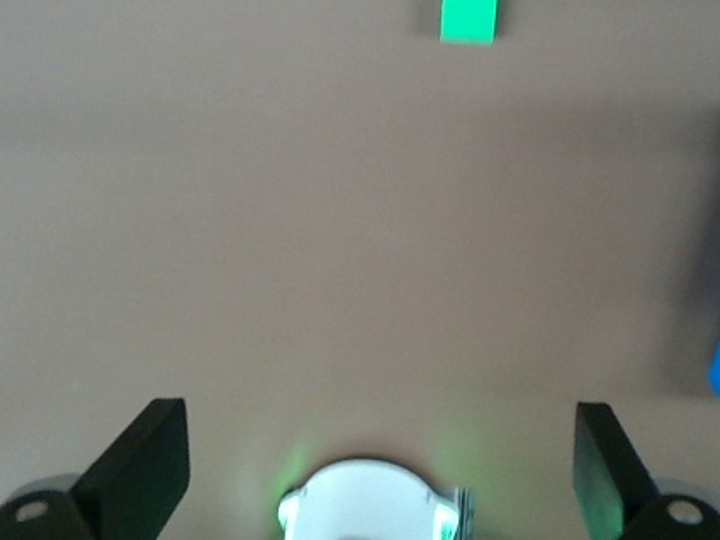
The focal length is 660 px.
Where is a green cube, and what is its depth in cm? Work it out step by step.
Position in the image: (467, 16)
Edges: (441, 10), (496, 14)
Apparent span = sqrt((496 - 441)^2 + (14 - 10)^2) = 55 px
Physical span ≈ 3.6 cm
Depth = focal length * physical span / apparent span = 660 * 3.6 / 55 = 43.2 cm
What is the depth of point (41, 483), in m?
0.695
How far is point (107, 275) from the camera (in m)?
0.568
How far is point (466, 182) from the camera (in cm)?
50.9
